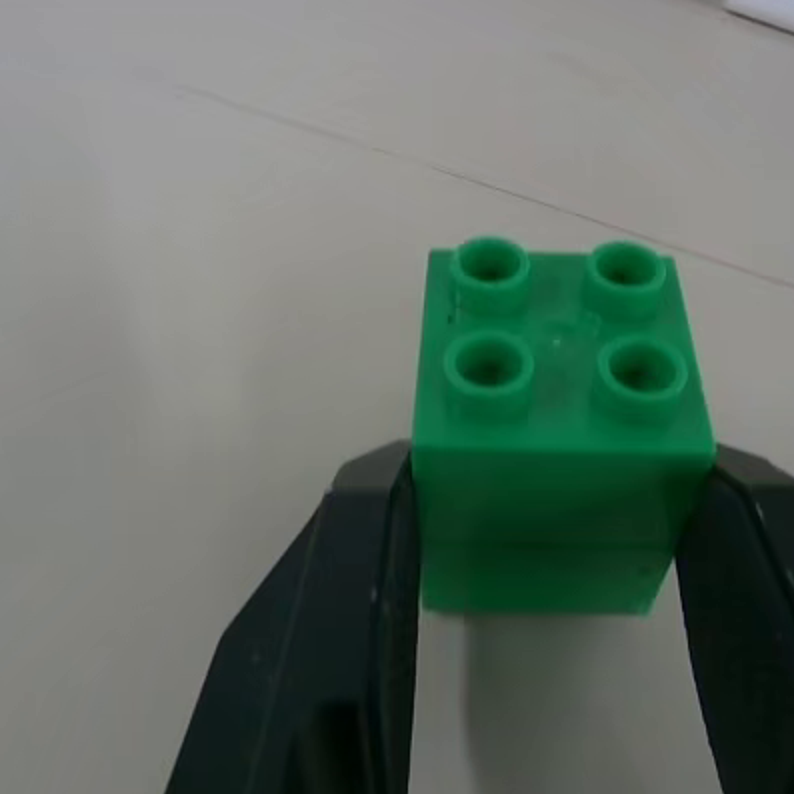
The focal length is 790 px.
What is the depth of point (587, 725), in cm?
8.8
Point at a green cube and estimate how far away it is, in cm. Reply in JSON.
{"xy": [559, 433], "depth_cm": 8.1}
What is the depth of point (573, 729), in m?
0.089
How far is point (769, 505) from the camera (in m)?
0.075
